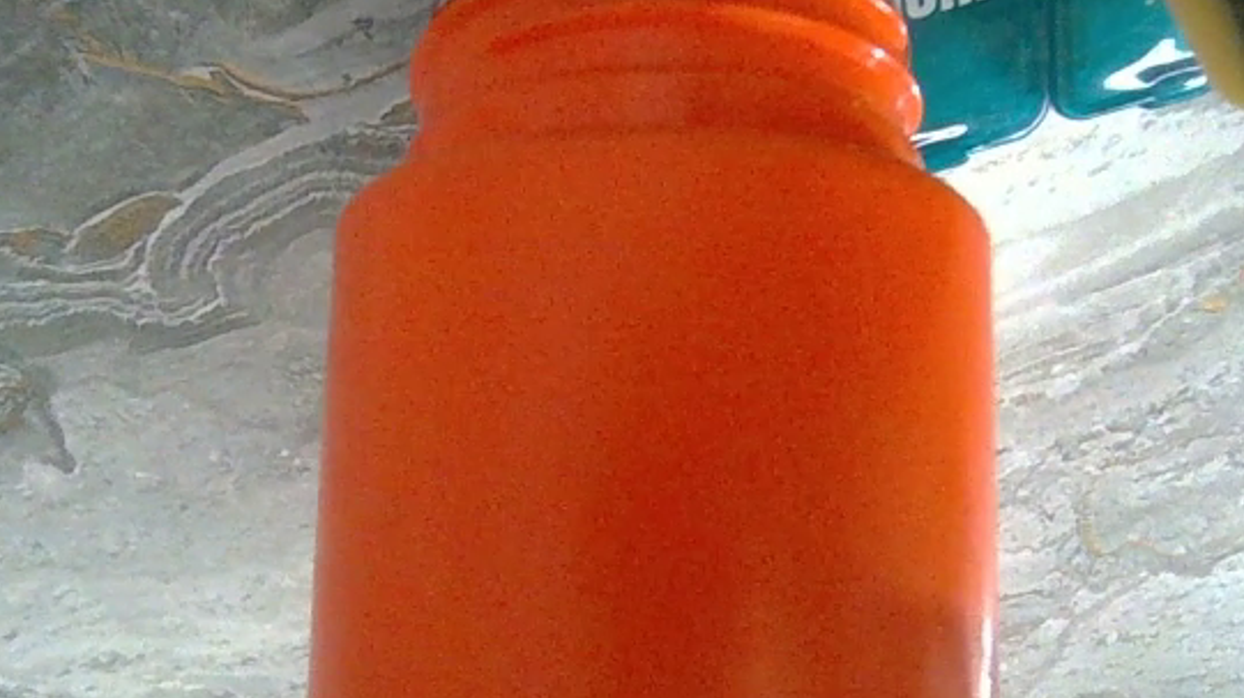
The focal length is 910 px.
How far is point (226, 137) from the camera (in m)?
0.12
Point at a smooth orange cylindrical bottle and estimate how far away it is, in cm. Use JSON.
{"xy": [655, 676], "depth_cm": 5.5}
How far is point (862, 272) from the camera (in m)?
0.06
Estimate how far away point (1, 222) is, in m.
0.12
